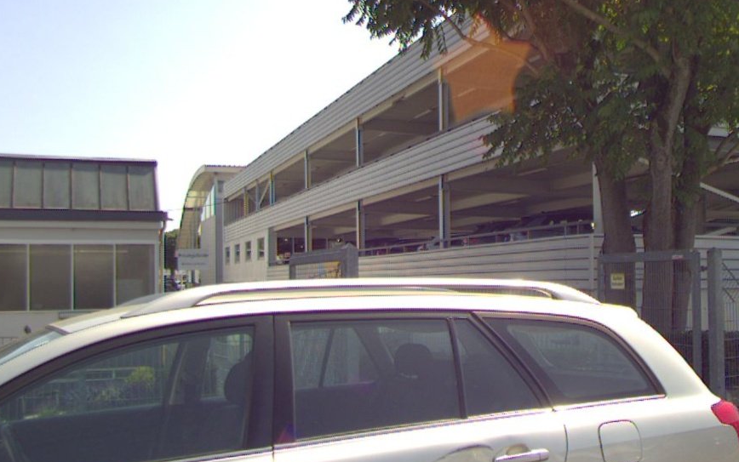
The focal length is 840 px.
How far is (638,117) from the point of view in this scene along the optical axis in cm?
1146

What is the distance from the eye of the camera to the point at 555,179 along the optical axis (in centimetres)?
2510

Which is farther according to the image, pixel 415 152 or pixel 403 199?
pixel 403 199

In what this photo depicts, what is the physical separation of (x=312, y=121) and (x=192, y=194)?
43.4 m

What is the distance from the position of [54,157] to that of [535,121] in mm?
20349

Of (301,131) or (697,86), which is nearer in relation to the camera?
(697,86)

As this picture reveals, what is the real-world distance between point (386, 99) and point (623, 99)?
1970cm

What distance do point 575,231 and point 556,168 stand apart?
331 inches

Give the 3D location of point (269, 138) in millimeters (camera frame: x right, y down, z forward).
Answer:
(-5344, -4802, 46037)

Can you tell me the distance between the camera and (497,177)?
25082mm

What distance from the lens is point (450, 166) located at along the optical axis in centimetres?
2379

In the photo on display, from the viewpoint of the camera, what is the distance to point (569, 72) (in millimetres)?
11515

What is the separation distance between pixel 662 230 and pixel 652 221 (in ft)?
0.62

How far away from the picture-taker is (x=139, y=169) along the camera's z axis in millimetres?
28315

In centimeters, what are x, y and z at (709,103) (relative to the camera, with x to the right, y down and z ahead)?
(469, -168, 1130)

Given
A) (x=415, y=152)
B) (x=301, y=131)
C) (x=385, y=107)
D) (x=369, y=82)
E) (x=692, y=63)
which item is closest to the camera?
(x=692, y=63)

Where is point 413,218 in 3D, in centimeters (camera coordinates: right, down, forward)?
(220, -60, 4133)

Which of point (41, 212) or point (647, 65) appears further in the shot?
point (41, 212)

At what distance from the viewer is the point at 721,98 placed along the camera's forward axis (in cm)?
1167

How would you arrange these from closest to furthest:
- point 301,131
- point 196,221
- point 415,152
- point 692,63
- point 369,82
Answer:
point 692,63 < point 415,152 < point 369,82 < point 301,131 < point 196,221

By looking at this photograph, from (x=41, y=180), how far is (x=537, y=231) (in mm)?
16567

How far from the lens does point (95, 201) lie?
2679 cm

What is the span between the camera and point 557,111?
11820 millimetres
